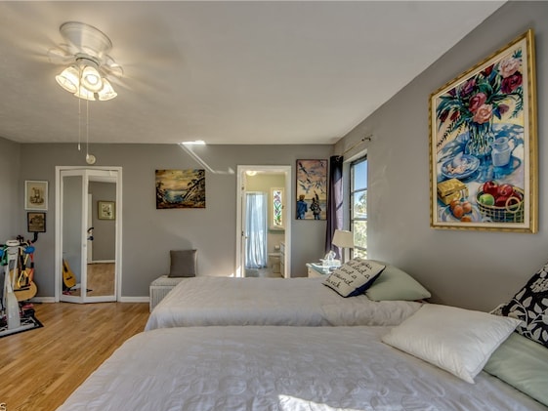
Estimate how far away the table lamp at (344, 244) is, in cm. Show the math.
Opposite edges: (343, 230), (343, 263)
Actual size: about 42.1 cm
Apparent size = 263 - 230 = 33 px
Focal length: about 250 px
Distance = focal length * actual size / apparent size = 250 * 42.1 / 33 = 318.9 cm
